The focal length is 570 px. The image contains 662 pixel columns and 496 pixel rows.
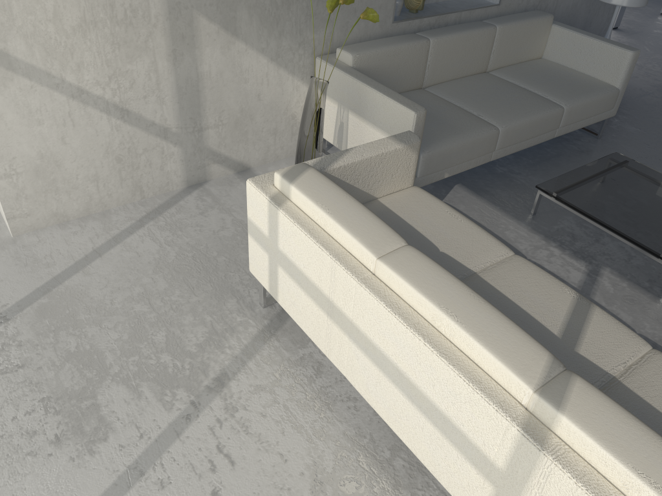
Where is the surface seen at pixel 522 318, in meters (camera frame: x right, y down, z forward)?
(0.63, 0.23, 1.88)

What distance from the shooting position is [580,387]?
51.8 inches

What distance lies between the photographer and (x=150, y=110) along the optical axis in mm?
2724

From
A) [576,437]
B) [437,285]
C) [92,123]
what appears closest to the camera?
[576,437]

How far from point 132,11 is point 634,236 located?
8.01 feet

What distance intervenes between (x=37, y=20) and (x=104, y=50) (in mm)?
278

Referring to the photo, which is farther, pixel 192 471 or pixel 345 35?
pixel 345 35

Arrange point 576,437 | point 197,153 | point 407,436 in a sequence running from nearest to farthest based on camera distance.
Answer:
point 576,437
point 407,436
point 197,153

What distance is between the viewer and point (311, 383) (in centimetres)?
210

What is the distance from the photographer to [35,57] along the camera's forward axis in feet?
7.59

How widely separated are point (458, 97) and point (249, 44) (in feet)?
4.05

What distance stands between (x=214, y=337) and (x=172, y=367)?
0.20 metres

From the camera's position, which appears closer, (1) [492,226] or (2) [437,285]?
(2) [437,285]

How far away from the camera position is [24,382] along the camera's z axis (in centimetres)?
202

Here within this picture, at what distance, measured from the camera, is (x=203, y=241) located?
272 cm

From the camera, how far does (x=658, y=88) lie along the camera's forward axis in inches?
183

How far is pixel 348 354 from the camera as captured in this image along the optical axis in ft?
6.09

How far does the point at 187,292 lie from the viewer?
7.99 feet

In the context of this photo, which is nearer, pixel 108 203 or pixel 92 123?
pixel 92 123

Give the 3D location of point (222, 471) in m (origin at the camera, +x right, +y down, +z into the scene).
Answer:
(-0.34, 0.70, 1.80)

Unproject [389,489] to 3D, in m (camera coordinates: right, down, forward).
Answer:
(0.18, 0.75, 1.79)

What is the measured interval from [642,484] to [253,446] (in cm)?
116

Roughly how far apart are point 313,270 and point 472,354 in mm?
618
